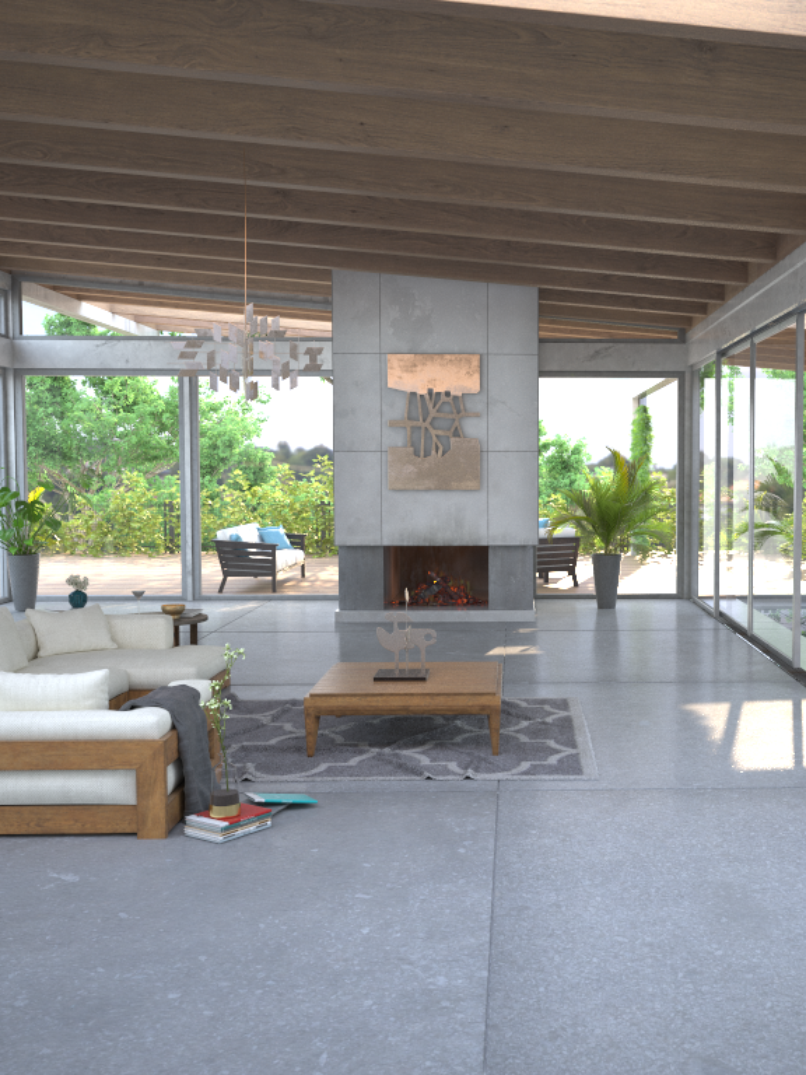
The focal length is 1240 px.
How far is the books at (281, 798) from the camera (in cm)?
571.1
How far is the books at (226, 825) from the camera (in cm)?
531.9
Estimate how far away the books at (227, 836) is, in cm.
531.7
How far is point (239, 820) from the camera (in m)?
5.32
